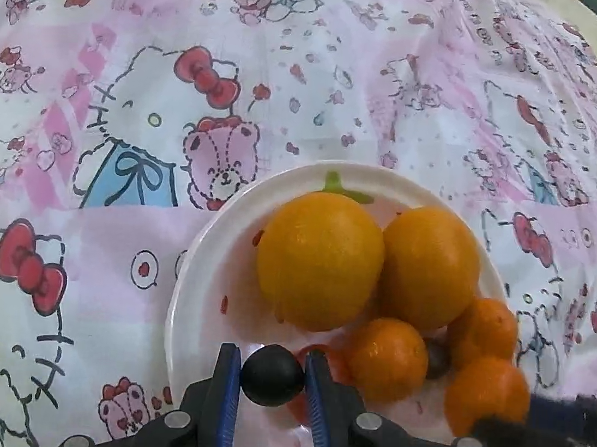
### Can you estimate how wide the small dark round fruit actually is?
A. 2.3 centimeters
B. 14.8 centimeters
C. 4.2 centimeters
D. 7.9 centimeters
A.

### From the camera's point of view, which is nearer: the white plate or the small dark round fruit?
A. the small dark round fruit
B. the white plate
A.

